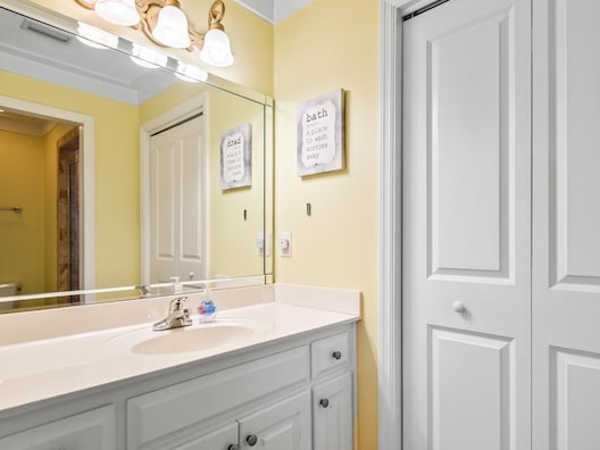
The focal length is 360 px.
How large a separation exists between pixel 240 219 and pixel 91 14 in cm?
98

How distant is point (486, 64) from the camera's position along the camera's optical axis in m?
1.26

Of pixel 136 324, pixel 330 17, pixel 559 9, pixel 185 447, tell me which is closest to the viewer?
pixel 185 447

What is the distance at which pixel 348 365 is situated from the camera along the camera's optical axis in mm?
1486

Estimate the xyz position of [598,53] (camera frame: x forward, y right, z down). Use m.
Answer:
(1.06, 0.85, -0.49)

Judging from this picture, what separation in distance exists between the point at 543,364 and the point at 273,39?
1873 millimetres

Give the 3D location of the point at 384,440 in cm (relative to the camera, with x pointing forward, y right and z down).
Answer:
(141, 33, 85)

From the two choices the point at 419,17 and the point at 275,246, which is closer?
the point at 419,17

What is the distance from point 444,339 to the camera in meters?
1.34

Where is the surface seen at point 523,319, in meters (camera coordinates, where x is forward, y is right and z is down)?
(1.16, 0.72, 0.31)

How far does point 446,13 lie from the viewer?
4.47 ft

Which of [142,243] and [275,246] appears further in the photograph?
[275,246]

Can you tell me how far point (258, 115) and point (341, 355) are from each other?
4.04ft

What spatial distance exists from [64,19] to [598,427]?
208 centimetres

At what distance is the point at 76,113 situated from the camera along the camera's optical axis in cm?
130

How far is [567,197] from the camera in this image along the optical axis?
110cm

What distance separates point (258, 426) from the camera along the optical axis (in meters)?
1.10

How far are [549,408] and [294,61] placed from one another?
1.75 metres

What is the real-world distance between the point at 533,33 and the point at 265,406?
4.75ft

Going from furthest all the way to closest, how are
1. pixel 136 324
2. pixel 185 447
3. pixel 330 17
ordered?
pixel 330 17
pixel 136 324
pixel 185 447

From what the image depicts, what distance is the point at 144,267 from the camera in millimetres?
1457

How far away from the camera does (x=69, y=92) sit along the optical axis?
4.23ft

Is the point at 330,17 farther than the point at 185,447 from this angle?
Yes
